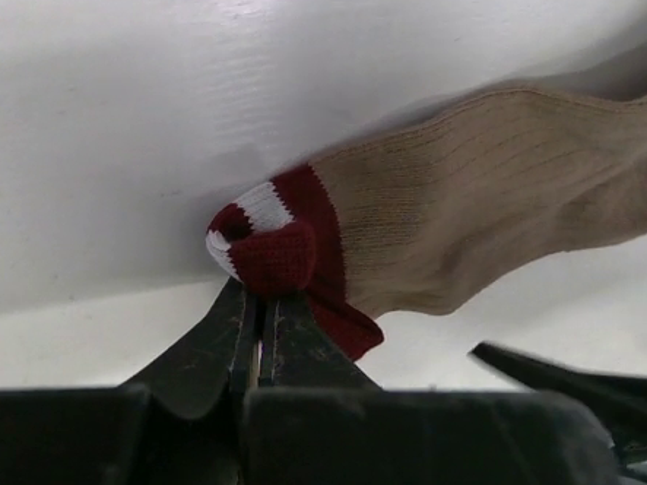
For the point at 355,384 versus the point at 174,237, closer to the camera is the point at 355,384.
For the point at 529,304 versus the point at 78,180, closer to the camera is the point at 78,180.
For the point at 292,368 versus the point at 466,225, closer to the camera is the point at 292,368.
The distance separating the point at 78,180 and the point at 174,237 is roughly 2.8 cm.
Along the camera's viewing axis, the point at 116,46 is 9.9 cm out.
